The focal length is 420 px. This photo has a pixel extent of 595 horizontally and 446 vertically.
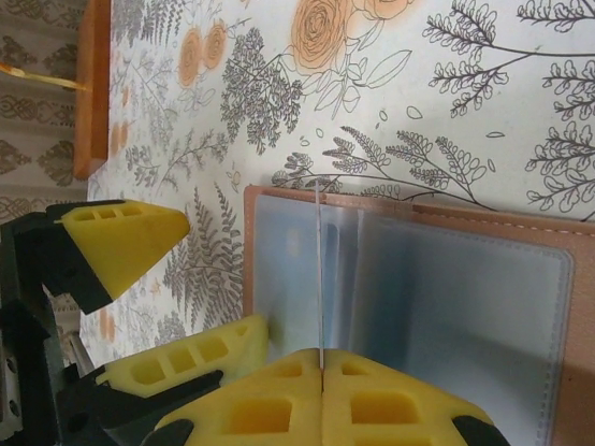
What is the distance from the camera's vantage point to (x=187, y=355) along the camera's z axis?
6.01 inches

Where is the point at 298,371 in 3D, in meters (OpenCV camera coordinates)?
(0.000, 0.029, 0.082)

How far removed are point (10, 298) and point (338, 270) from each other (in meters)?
0.126

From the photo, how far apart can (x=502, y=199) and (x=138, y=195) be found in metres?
0.340

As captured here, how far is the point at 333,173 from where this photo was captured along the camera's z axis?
6.34 inches

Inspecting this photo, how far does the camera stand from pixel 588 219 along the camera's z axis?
0.293ft

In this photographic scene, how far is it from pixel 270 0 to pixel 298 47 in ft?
0.132

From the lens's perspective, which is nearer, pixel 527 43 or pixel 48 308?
pixel 527 43

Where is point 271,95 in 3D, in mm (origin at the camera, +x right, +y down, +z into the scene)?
(-12, -61, 200)

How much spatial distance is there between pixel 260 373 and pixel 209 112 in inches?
8.15

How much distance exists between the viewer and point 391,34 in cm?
13.8

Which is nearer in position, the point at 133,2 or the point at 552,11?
the point at 552,11

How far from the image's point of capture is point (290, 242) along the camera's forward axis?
171 mm

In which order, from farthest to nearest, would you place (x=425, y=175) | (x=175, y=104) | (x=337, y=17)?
1. (x=175, y=104)
2. (x=337, y=17)
3. (x=425, y=175)

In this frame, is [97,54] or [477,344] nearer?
[477,344]

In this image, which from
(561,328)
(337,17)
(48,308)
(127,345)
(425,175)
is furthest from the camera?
(127,345)

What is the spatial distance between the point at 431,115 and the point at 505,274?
5.2cm

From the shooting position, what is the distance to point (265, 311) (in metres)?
0.189

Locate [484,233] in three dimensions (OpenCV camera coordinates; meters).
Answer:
(0.048, 0.003, 0.106)

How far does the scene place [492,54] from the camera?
0.108 m

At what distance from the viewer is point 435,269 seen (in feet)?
0.388

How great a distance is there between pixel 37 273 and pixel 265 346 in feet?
0.403

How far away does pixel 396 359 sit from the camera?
0.131 metres
